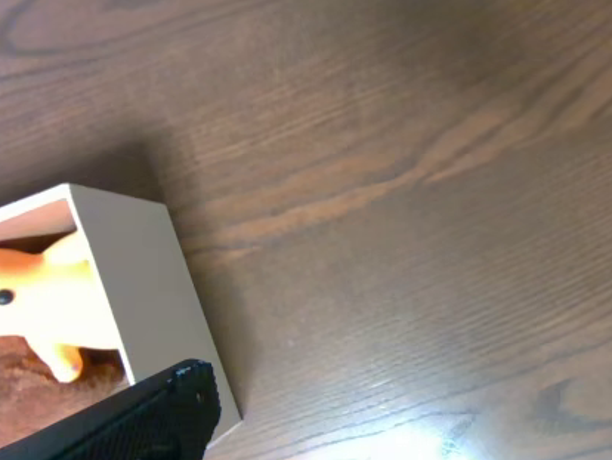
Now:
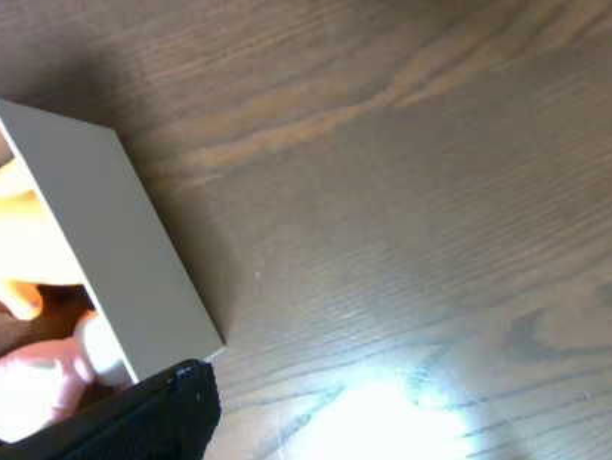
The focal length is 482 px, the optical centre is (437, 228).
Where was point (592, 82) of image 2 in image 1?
[610, 158]
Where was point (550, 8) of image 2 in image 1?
[569, 90]
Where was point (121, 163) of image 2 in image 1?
[169, 237]
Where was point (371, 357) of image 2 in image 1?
[399, 426]
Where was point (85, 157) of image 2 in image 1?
[138, 234]
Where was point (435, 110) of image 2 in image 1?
[461, 185]
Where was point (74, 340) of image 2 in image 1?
hidden
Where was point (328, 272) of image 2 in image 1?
[359, 342]
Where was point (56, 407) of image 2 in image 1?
out of view
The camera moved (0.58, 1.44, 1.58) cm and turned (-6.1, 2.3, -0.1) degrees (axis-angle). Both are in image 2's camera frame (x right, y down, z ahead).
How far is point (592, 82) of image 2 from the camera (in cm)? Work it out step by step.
In image 1: (610, 158)
Lens distortion: small
With the camera's turn undone = (610, 158) rotated by (6.1, -2.3, 0.1) degrees = (592, 106)
Shift in y = 106 - 82 = 24 px
Pixels from centre = 106 - 228 = -122 px
Depth = (focal length * move down - pixels from centre * move ahead) / shift = (482 * 1.44 - (-122) * 1.58) / 24 = (694.08 - (-192.76)) / 24 = 886.84 / 24 = 37.0 cm
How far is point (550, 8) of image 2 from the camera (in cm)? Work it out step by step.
In image 1: (569, 90)
Lens distortion: small
With the camera's turn undone = (569, 90) rotated by (6.1, -2.3, 0.1) degrees = (553, 35)
Shift in y = 35 - 8 = 27 px
Pixels from centre = 35 - 228 = -193 px
Depth = (focal length * move down - pixels from centre * move ahead) / shift = (482 * 1.44 - (-193) * 1.58) / 27 = (694.08 - (-304.94)) / 27 = 999.02 / 27 = 37.0 cm
